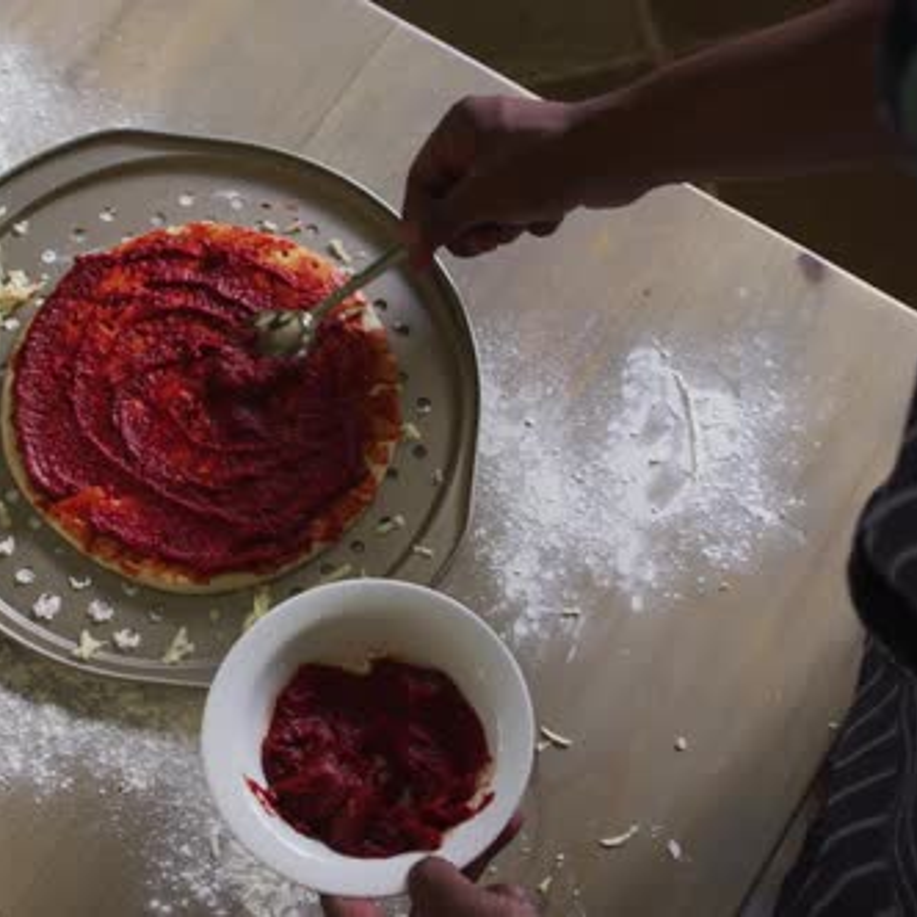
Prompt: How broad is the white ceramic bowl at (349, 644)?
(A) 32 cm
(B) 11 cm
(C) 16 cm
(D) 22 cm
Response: (C)

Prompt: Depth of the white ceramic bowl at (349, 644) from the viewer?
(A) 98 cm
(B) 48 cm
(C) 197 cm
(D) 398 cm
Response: (A)

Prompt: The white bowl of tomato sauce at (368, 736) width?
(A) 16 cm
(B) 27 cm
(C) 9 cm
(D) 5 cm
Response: (A)

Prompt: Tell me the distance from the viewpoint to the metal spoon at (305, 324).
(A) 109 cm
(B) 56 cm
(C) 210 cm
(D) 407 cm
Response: (A)

